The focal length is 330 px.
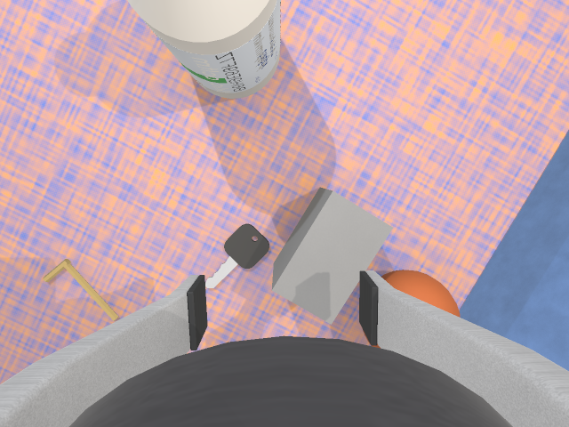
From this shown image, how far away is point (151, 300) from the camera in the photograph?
0.23 metres

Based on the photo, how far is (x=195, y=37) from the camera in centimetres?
12.2

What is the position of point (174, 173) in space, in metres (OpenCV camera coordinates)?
(-0.072, -0.026, 0.218)

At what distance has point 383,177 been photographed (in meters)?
0.22

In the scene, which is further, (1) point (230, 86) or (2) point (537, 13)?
(2) point (537, 13)

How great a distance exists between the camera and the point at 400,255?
0.23 m

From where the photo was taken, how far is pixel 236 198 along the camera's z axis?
0.22 m

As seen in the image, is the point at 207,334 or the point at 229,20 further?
the point at 207,334

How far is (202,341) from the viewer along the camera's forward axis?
9.10 inches

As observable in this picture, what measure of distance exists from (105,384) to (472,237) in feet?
0.74

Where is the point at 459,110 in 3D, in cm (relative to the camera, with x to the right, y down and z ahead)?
(11.4, -6.7, 21.6)

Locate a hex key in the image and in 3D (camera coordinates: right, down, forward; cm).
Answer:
[84,285], at (-13.4, 4.8, 22.1)

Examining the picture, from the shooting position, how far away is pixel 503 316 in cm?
64.2

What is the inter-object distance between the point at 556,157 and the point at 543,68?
653 millimetres

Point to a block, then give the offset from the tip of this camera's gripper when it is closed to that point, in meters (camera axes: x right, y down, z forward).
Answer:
(327, 254), offset (0.023, -0.015, 0.028)

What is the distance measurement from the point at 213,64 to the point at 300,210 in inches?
4.21

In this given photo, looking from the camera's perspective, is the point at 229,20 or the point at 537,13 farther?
the point at 537,13

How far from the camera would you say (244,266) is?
0.22 metres

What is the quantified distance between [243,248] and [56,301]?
0.437 ft
